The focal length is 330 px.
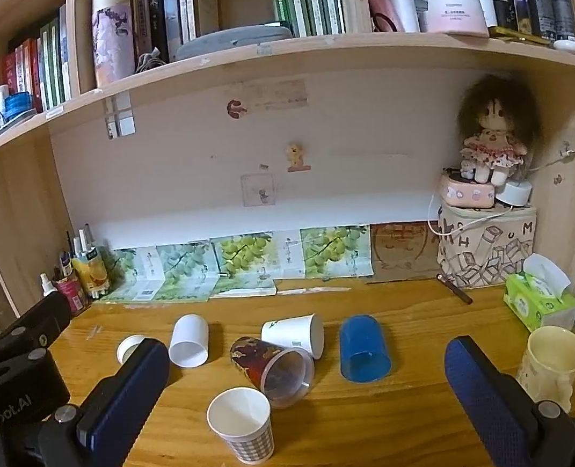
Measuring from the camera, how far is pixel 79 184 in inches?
28.92

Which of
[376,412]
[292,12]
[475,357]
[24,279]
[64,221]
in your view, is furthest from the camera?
[64,221]

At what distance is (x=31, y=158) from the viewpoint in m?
0.624

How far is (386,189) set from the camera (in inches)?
26.55

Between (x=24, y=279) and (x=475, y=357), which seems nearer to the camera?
(x=475, y=357)

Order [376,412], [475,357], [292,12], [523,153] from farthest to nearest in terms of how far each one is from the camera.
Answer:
[523,153] > [292,12] > [376,412] > [475,357]

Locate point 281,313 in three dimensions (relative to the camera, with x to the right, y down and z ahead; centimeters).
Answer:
(-1.3, 15.1, 62.0)

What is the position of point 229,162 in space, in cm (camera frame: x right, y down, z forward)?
(-12.3, -15.0, 68.6)

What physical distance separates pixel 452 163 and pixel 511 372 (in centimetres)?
44.1

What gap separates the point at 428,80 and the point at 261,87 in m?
0.338

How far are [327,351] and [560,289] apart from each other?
396 millimetres

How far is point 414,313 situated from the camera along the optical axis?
1.815 feet

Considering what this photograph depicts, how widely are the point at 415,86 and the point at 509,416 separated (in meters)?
0.656

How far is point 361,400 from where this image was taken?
1.307 feet

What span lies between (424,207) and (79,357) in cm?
79.3

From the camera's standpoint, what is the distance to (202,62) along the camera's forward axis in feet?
1.124

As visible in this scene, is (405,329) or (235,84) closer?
(405,329)

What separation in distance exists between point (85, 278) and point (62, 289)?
74 mm

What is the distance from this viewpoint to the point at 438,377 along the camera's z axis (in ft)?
1.329

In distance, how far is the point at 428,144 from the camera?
24.74 inches

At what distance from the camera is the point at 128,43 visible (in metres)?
0.380

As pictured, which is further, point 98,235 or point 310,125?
point 98,235

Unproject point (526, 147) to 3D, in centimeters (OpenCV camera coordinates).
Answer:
(44.3, -16.5, 48.9)
